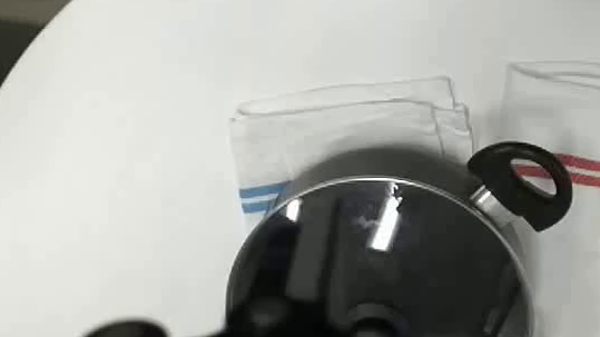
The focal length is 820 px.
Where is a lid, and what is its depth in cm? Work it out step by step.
Pixel: (422, 269)
Edge pixels: (256, 228), (531, 312)
Span in the image = sqrt((531 - 256)**2 + (312 - 228)**2) = 288 px
True span ~ 24.1 cm
Depth = focal length * true span / span in the image = 820 * 24.1 / 288 = 68.6 cm
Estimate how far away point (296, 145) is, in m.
0.74
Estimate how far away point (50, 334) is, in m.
0.83
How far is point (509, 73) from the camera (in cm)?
70.5
